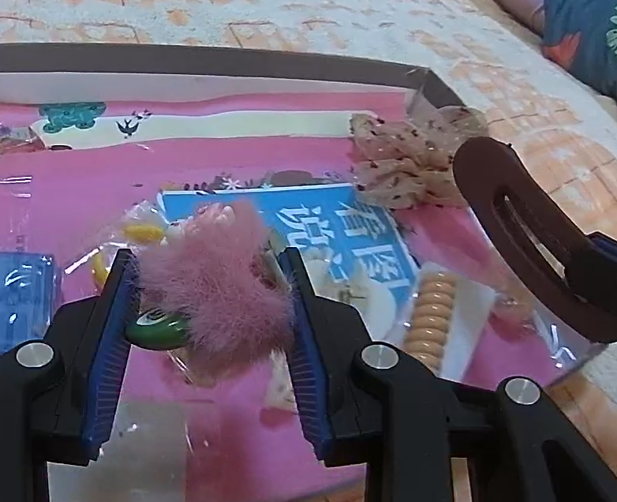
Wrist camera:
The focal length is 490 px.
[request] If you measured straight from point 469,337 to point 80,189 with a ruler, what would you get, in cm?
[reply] 19.3 centimetres
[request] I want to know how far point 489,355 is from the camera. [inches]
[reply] 9.1 inches
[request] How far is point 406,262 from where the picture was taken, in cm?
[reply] 24.9 centimetres
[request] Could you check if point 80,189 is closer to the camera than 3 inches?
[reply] nope
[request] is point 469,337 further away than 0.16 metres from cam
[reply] yep
